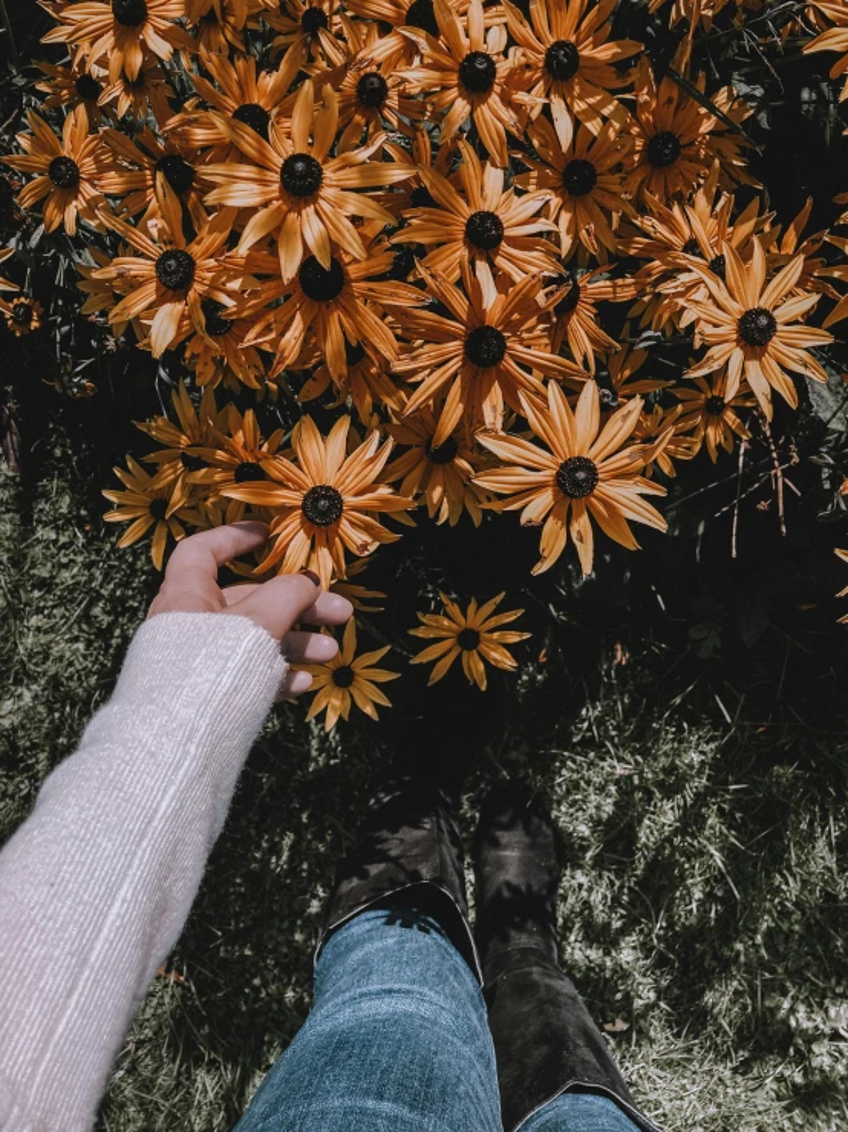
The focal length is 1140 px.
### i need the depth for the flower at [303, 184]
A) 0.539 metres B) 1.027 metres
A

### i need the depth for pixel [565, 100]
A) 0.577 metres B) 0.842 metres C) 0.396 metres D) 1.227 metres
A

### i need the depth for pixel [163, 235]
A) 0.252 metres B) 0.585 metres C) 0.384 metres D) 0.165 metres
B

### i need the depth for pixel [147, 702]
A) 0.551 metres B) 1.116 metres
A

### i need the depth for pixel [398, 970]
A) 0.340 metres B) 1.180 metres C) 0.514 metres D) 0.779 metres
D

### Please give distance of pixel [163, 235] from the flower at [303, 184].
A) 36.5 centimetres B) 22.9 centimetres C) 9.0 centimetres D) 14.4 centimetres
C

